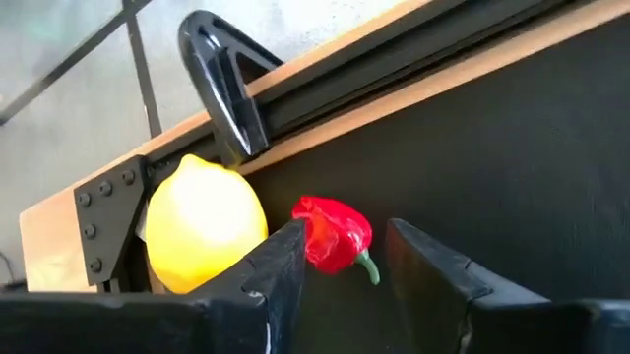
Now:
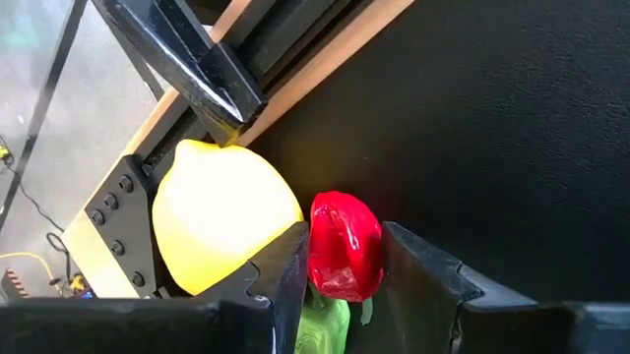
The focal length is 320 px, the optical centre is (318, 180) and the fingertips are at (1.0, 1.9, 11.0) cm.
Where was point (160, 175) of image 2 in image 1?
[161, 179]
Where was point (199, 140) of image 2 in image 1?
[205, 160]
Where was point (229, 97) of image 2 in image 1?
[246, 135]
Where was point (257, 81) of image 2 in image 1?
[268, 131]
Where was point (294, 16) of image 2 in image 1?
[315, 95]
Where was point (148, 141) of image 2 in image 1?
[163, 148]
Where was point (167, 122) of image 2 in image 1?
[186, 138]
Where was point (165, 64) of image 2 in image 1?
[210, 98]
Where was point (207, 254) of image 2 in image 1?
[192, 243]
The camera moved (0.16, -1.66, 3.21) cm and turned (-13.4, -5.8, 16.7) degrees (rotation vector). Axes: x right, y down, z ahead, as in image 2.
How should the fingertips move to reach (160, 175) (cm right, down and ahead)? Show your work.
Match in image 1: (161, 179)
Lens distortion: small
Without the rotation = (161, 179) rotated by (13.4, 5.8, -16.7) degrees = (193, 145)
Parallax in x = 193 - 160 = 33 px
Pixels from centre = 193 - 318 = -125 px
Depth = (focal length × move right - pixels from centre × move ahead) / parallax = (320 × 0.16 - (-125) × 3.21) / 33 = (51.2 - (-401.25)) / 33 = 452.45 / 33 = 13.7 cm
Right of the camera = (x - centre x) × depth / focal length = (160 - 318) × 13.7 / 320 = -6.8 cm
Down from the camera = (y - centre y) × depth / focal length = (175 - 180) × 13.7 / 320 = -0.2 cm
Offset = (right, down, depth) - fingertips = (-6.8, -0.2, 13.7) - (1.0, 1.9, 11.0) = (-7.8, -2.1, 2.7) cm
If I closed now, would that point be between the fingertips? no
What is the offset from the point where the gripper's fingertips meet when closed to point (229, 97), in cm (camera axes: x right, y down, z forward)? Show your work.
Match in image 1: (246, 135)
Lens distortion: small
Without the rotation = (246, 135) rotated by (13.4, 5.8, -16.7) degrees = (255, 77)
Parallax in x = 255 - 229 = 26 px
Pixels from centre = 255 - 318 = -63 px
Depth = (focal length × move right - pixels from centre × move ahead) / parallax = (320 × 0.16 - (-63) × 3.21) / 26 = (51.2 - (-202.23)) / 26 = 253.43 / 26 = 9.7 cm
Right of the camera = (x - centre x) × depth / focal length = (229 - 318) × 9.7 / 320 = -2.7 cm
Down from the camera = (y - centre y) × depth / focal length = (97 - 180) × 9.7 / 320 = -2.5 cm
Offset = (right, down, depth) - fingertips = (-2.7, -2.5, 9.7) - (1.0, 1.9, 11.0) = (-3.7, -4.4, -1.3) cm
If I closed now, would that point be between the fingertips? no
